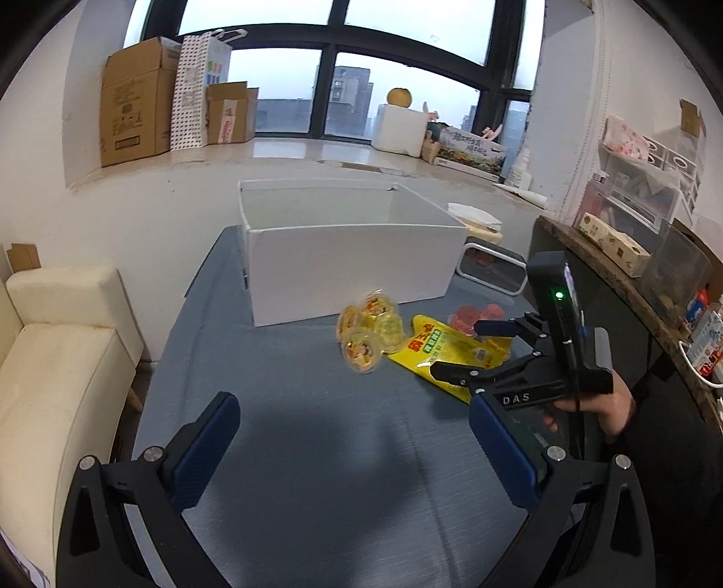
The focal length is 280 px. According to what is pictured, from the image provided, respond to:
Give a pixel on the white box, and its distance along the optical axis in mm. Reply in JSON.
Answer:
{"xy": [348, 267], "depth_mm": 304}

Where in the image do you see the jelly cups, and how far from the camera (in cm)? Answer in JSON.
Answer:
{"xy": [368, 333], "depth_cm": 27.9}

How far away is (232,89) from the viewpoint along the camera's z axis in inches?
22.27

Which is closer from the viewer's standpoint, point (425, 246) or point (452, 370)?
point (452, 370)

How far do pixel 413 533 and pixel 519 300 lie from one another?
44.2cm

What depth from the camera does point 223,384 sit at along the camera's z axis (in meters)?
0.239

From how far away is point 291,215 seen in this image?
0.436 meters

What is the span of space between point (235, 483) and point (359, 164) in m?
0.599

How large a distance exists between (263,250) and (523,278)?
0.434m

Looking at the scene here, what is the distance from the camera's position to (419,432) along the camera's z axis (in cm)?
23.6

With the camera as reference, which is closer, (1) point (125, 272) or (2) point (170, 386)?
(2) point (170, 386)

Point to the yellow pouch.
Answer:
(448,358)

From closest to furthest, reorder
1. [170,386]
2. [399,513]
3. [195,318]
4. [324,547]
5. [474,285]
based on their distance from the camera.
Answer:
[324,547] < [399,513] < [170,386] < [195,318] < [474,285]

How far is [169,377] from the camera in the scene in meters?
0.228

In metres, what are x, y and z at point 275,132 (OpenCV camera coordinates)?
(-0.316, -0.709, 0.894)

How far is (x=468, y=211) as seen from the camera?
46.9 centimetres

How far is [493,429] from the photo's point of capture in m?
0.086

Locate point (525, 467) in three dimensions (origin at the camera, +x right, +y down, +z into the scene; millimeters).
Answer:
(50, 46, 62)

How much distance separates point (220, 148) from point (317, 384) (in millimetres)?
720

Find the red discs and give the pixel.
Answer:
[475,317]

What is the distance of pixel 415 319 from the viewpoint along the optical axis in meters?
0.342
